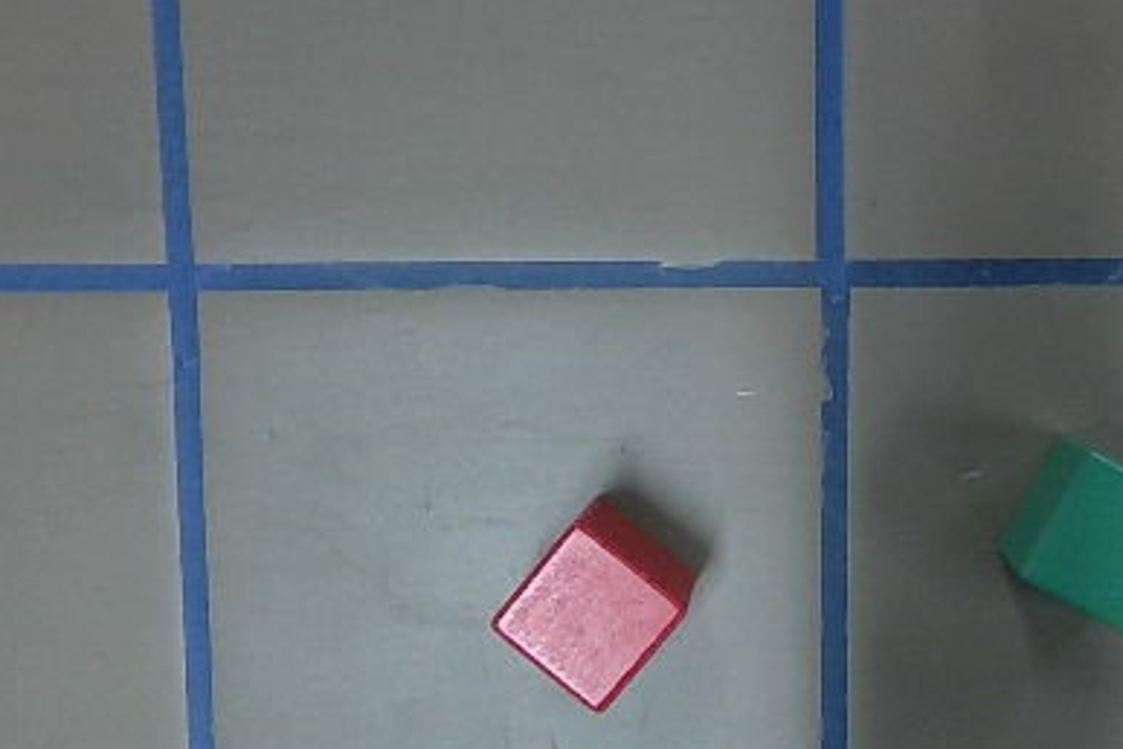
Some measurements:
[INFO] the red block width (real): 1.9 in
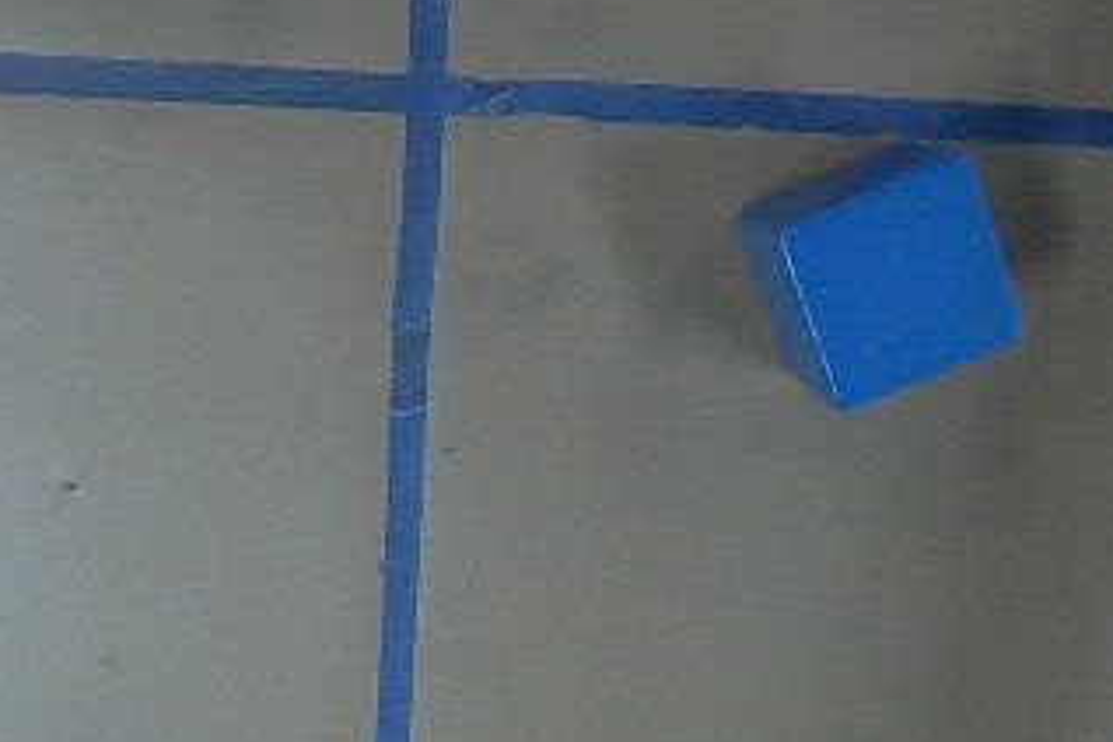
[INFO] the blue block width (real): 2.2 in
